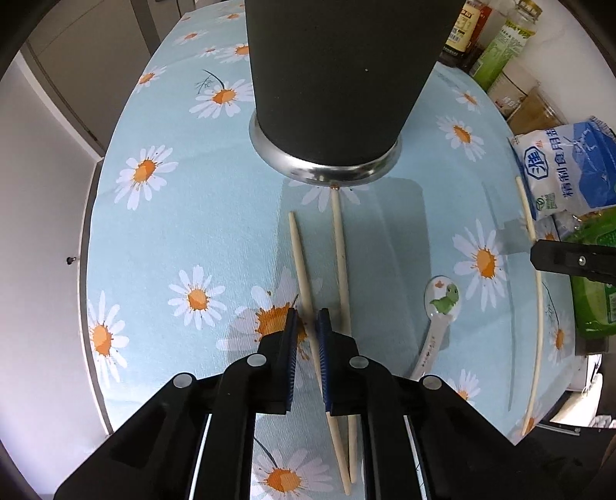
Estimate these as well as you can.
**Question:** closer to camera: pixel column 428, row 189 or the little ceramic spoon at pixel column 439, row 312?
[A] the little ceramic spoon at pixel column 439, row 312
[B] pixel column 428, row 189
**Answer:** A

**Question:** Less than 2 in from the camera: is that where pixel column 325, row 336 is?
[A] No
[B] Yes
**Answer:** A

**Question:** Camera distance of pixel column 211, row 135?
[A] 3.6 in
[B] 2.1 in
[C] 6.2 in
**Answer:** C

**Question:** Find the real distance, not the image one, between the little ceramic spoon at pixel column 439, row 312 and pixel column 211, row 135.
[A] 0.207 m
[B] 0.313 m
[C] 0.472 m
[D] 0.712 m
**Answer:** A

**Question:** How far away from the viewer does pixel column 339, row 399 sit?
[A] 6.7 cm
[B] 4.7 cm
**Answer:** A

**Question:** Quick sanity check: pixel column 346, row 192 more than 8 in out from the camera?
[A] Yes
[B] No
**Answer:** B

